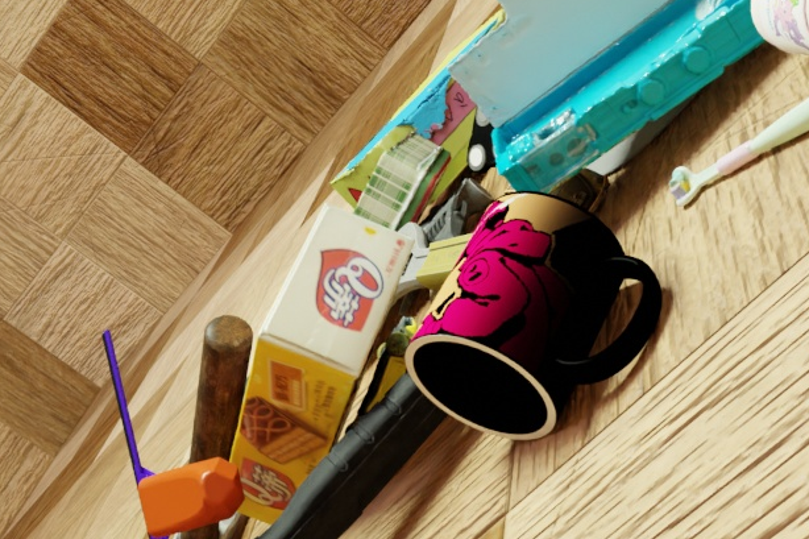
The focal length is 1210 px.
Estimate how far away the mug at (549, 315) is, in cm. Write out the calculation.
Opposite edges: (594, 215), (476, 428)
Physical span: about 12.2 cm
Span in the image = sqrt((594 - 476)^2 + (428 - 215)^2) = 244 px
Depth = focal length * physical span / span in the image = 1210 * 12.2 / 244 = 60.5 cm
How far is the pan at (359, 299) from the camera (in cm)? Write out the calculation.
Opposite edges: (415, 222), (338, 373)
Physical span: about 16.2 cm
Span in the image = sqrt((415 - 338)^2 + (373 - 222)^2) = 169 px
Depth = focal length * physical span / span in the image = 1210 * 16.2 / 169 = 116.0 cm
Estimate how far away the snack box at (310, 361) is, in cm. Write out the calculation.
Opposite edges: (365, 219), (245, 513)
Physical span: about 20.6 cm
Span in the image = sqrt((365 - 245)^2 + (513 - 219)^2) = 318 px
Depth = focal length * physical span / span in the image = 1210 * 20.6 / 318 = 78.4 cm
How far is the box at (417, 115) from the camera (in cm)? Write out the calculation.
Opposite edges: (503, 15), (338, 192)
Physical span: about 23.3 cm
Span in the image = sqrt((503 - 338)^2 + (192 - 15)^2) = 242 px
Depth = focal length * physical span / span in the image = 1210 * 23.3 / 242 = 116.5 cm
